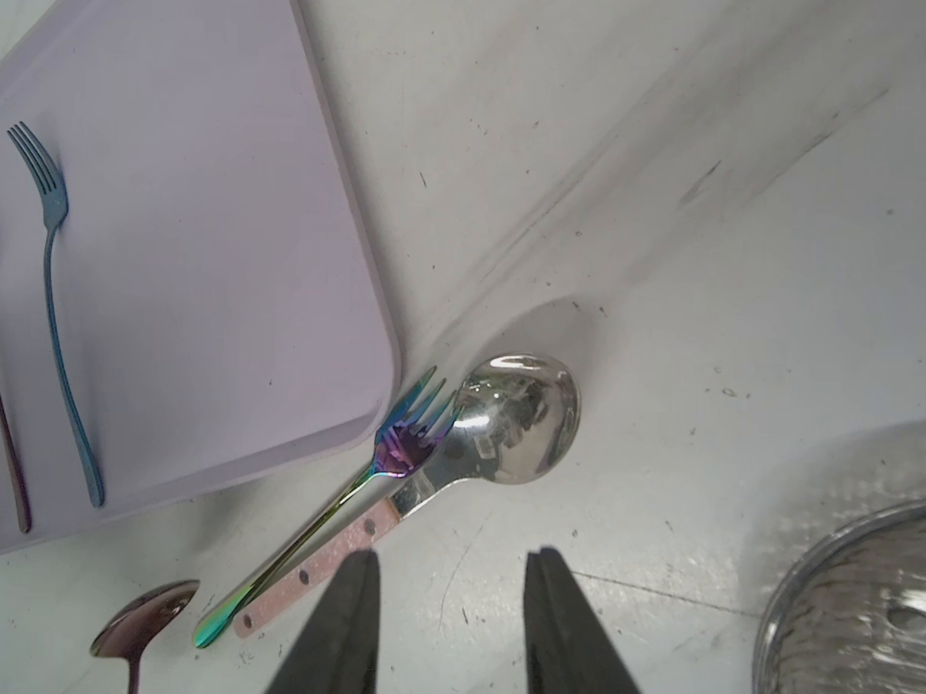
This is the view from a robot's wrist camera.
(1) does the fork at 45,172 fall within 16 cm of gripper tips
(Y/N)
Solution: N
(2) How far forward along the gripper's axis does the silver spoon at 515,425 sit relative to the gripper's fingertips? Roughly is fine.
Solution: 0.07 m
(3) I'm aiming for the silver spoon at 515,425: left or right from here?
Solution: right
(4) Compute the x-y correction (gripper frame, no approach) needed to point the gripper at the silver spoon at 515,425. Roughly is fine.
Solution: 0.02 m to the right, then 0.03 m down
